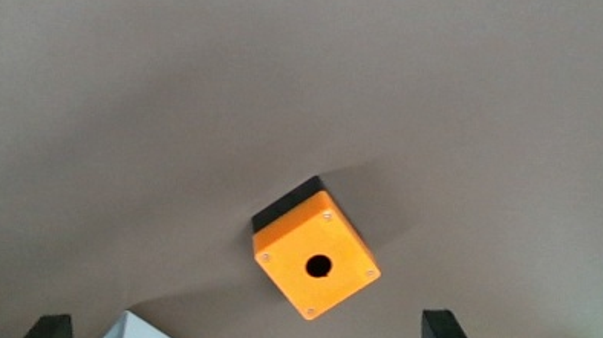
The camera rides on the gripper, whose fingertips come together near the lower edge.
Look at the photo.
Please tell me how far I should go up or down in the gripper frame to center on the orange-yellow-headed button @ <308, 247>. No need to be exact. 8 cm down
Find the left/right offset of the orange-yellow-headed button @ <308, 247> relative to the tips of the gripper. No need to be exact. 3 cm right
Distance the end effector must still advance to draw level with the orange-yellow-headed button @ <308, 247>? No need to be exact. 29 cm
